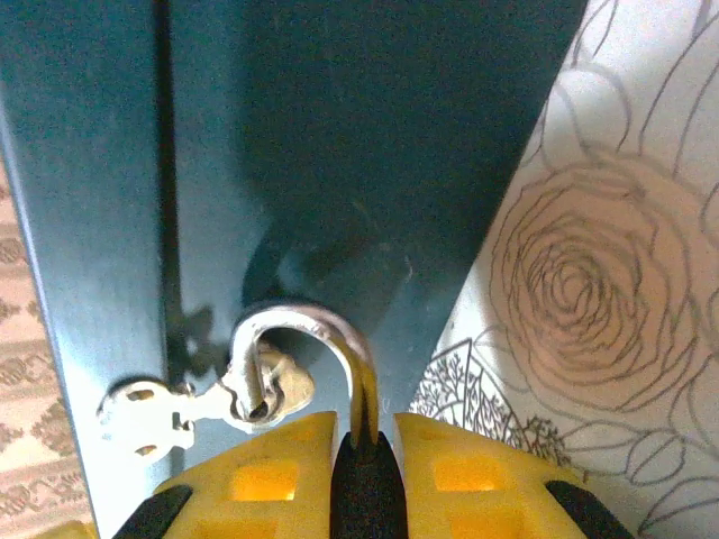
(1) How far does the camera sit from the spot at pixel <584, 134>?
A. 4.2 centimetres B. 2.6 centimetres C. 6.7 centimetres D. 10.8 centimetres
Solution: C.
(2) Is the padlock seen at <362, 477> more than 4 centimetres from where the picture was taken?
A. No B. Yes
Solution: B.
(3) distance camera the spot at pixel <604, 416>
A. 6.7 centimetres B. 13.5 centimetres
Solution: A.
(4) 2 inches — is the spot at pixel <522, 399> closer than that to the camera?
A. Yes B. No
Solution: B.
